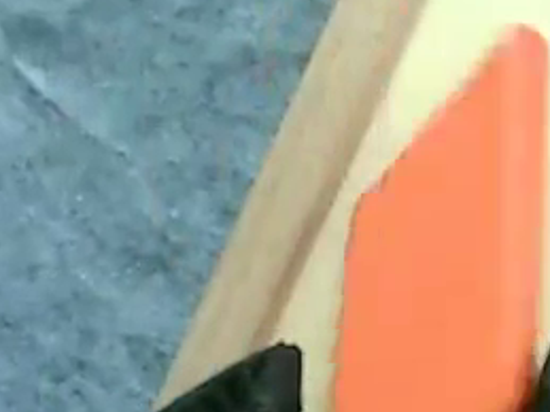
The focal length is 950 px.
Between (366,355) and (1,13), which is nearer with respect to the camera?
(366,355)

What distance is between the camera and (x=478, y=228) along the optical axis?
11.9 centimetres

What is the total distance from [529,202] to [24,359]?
0.08 meters

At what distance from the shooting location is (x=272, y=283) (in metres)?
0.14

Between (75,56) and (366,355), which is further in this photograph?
(75,56)

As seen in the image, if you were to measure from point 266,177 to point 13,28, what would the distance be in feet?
0.17

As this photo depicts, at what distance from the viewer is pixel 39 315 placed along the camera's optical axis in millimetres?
155

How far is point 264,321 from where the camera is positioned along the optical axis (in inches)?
5.41

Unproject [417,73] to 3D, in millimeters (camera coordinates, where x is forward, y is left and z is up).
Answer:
(136, -20, 19)

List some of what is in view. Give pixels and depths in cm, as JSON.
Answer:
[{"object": "tray", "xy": [313, 139], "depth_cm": 13.5}]

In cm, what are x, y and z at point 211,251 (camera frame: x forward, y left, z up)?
(14.7, 1.0, -0.7)

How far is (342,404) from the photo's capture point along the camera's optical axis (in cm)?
13.1

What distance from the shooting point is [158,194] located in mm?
150

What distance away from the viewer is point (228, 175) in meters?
0.15

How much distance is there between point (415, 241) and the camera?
0.415 ft

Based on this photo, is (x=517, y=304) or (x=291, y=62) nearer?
(x=517, y=304)

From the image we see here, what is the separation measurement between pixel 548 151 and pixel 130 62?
0.07 m
